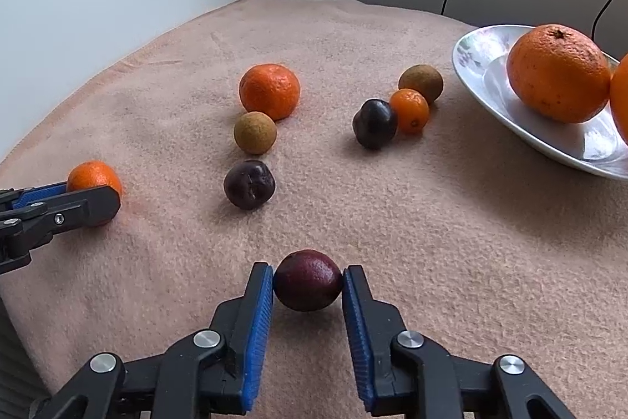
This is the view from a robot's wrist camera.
Q1. How wide is the dark plum from the gripper's point of view? In millimetres, please. A rough figure will do. Just the number.
A1. 25

Q2. Hey, which is nearer the camera, the blanket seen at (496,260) or the dark plum?
A2. blanket

Q3. Guess how far the dish is from the lens. In millimetres, please. A rough figure will do. Just the number.
A3. 203

